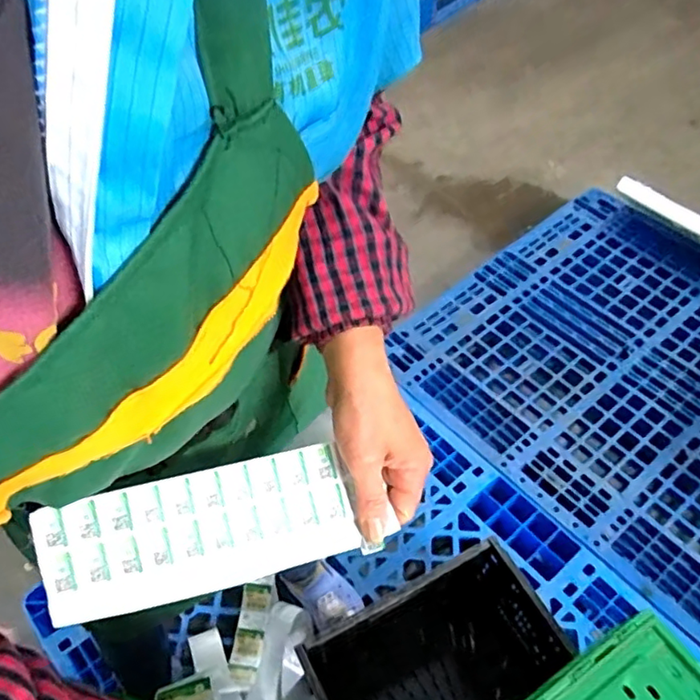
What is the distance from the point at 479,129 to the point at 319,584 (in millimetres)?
1852

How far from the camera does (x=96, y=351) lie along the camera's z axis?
22.4 centimetres

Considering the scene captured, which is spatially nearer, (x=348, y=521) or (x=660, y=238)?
(x=348, y=521)

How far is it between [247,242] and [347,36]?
0.297 feet

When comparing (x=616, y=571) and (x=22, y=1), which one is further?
(x=616, y=571)

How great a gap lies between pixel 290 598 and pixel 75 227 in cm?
107.7

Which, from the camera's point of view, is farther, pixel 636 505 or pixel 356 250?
pixel 636 505

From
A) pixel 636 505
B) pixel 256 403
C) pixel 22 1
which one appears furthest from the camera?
pixel 636 505

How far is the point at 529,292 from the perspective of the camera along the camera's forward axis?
1561 millimetres

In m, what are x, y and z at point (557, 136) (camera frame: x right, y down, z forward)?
(0.718, -0.730, 2.208)

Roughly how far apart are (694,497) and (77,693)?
1259mm

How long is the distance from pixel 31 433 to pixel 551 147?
2247mm

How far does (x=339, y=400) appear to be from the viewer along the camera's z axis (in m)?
0.406

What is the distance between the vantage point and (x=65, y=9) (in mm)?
159

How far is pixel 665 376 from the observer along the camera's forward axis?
1382 mm

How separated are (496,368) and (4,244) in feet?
4.442

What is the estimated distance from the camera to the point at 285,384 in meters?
0.508

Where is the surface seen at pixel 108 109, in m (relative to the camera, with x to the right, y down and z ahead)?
(-0.068, -0.067, 0.174)

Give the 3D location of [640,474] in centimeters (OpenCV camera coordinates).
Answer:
(61.1, 26.8, 125.8)

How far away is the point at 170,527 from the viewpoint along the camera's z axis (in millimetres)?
374

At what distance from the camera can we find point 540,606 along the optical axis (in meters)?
0.931

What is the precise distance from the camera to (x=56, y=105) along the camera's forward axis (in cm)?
17.3

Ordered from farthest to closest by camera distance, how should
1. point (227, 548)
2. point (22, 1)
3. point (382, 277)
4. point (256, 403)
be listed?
point (256, 403)
point (382, 277)
point (227, 548)
point (22, 1)
